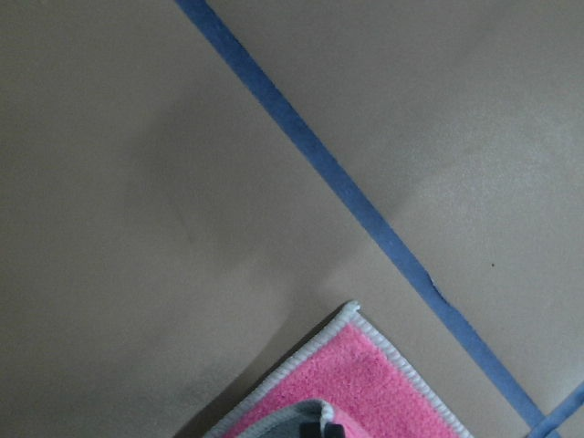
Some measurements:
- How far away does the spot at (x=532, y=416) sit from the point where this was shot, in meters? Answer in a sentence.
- Relative to the camera, the spot at (x=532, y=416) sits at a depth of 0.227 m.
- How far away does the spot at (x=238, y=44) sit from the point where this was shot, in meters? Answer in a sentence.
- Relative to the camera, the spot at (x=238, y=44) sits at a depth of 0.185 m.
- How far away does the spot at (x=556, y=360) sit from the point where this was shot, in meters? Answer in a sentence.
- Relative to the camera, the spot at (x=556, y=360) sits at a depth of 0.224 m.
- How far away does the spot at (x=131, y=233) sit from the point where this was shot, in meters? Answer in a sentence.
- Relative to the camera, the spot at (x=131, y=233) sits at a depth of 0.187 m.
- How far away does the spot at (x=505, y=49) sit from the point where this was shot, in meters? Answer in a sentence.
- Relative to the camera, the spot at (x=505, y=49) sits at a depth of 0.201 m.
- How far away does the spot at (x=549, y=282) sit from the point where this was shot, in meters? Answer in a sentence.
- Relative to the camera, the spot at (x=549, y=282) sits at a depth of 0.218 m.
